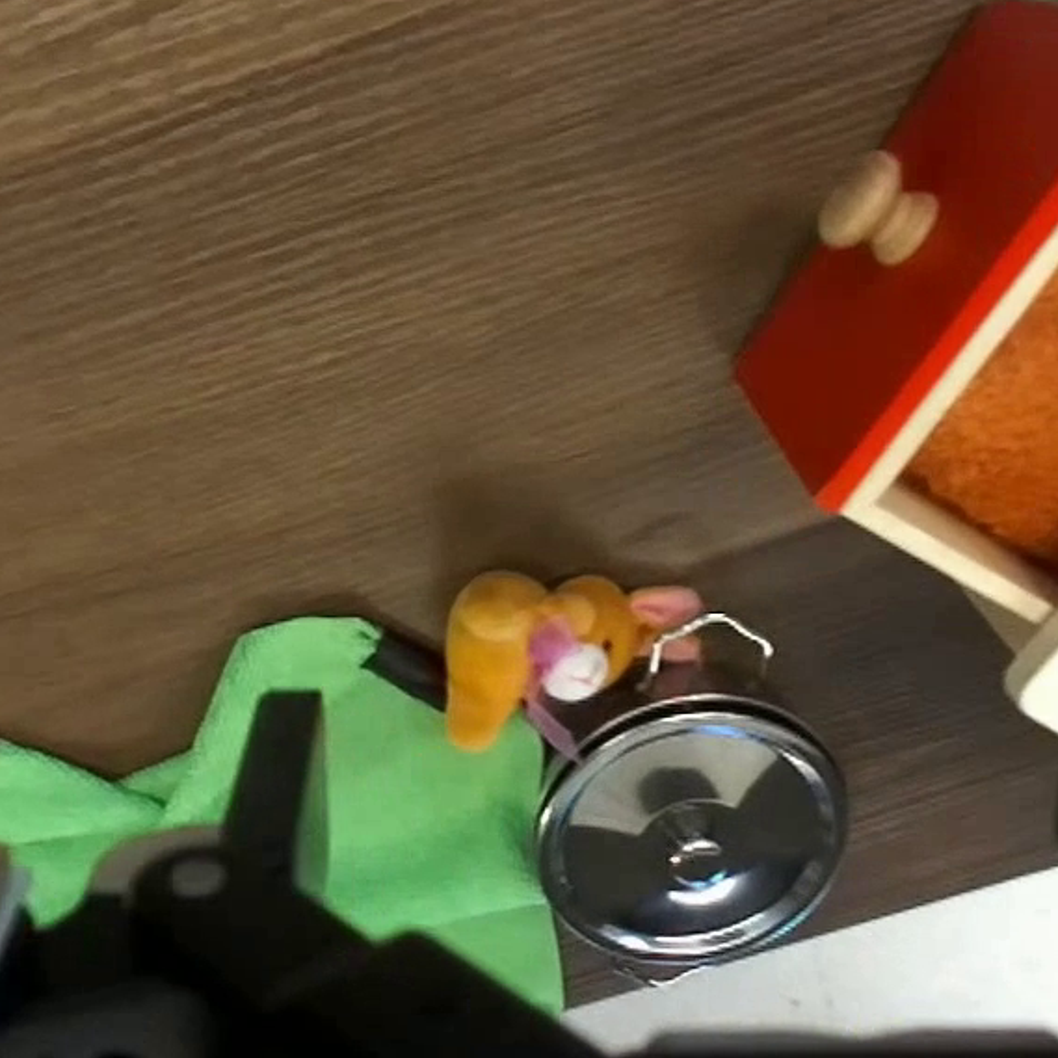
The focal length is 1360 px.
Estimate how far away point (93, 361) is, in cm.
37.2
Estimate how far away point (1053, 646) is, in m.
0.299
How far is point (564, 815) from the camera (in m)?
0.404
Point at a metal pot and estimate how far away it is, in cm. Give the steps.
Pixel: (698, 807)
Edges: (544, 883), (813, 737)
Size in the image = √((813 - 544)² + (883 - 737)²) = 306 px
Physical size ≈ 9.2 cm
Distance from the camera = focal length · physical size / size in the image = 1360 · 9.2 / 306 = 40.9 cm
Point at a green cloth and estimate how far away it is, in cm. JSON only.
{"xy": [434, 807], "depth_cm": 44.1}
